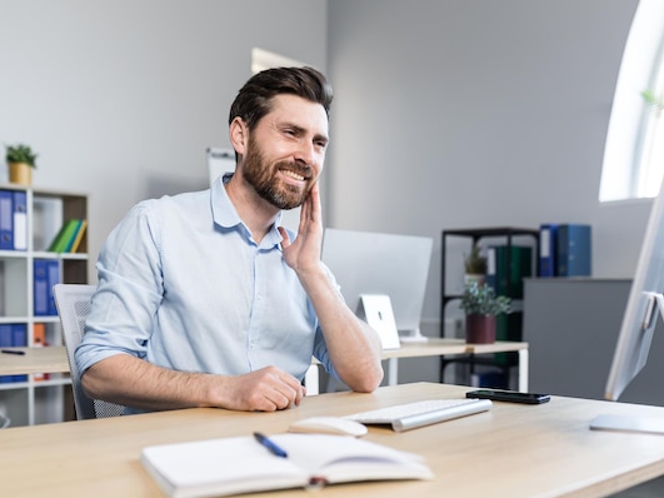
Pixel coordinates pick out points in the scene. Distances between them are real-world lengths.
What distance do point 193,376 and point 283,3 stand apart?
5.15m

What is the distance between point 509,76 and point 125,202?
105 inches

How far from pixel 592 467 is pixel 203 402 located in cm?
72

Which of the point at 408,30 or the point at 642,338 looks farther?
the point at 408,30

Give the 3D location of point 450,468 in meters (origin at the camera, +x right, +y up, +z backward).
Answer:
(0.15, -0.28, -0.99)

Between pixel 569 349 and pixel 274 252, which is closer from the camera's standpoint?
pixel 274 252

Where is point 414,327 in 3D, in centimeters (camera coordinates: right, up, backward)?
(37, -36, -356)

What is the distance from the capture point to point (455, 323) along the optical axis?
5.38 m

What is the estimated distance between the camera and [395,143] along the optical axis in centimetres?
591

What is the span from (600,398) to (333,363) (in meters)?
2.59

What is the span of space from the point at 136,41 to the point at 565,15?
2.78m

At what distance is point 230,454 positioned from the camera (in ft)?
3.08

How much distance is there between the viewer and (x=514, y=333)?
4.70 m

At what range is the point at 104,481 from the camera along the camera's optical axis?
0.90m

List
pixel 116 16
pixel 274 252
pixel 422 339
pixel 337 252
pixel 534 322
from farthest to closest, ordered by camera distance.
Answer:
pixel 116 16 > pixel 534 322 > pixel 422 339 > pixel 337 252 > pixel 274 252

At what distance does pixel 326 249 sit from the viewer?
2.95 meters

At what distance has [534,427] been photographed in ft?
4.28

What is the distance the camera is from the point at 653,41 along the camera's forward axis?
15.5ft

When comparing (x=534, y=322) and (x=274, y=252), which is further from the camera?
(x=534, y=322)

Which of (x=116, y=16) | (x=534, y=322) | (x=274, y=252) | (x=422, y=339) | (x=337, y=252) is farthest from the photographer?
(x=116, y=16)

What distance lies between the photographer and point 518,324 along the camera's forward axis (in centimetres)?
473

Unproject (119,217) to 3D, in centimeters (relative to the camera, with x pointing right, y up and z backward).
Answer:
(-139, 21, -509)

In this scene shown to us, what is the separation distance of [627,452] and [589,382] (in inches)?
119
